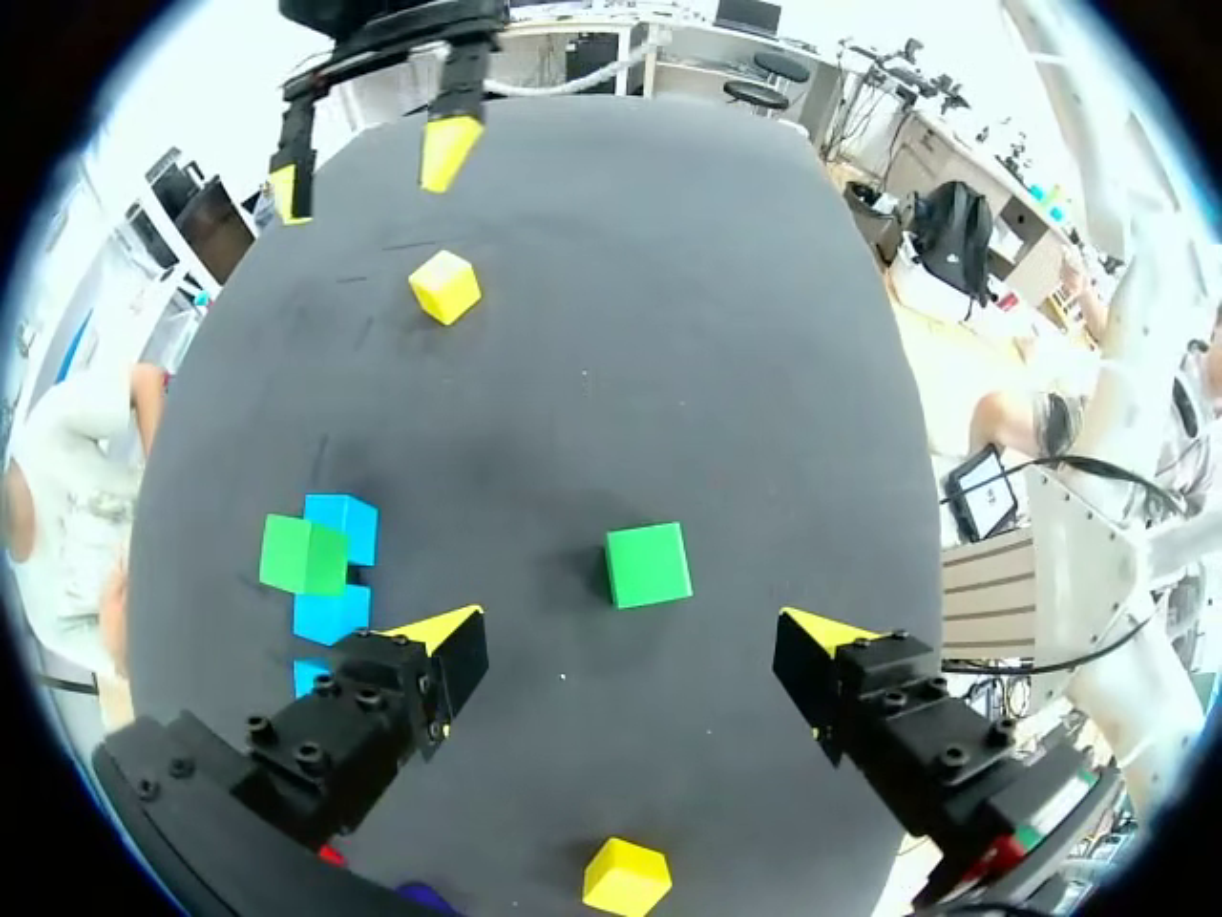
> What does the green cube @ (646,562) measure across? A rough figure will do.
~3 centimeters.
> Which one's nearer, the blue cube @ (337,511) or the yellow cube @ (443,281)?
The blue cube.
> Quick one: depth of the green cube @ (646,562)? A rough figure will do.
~15 centimeters.
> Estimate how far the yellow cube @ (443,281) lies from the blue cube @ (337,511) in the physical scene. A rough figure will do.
~14 centimeters.
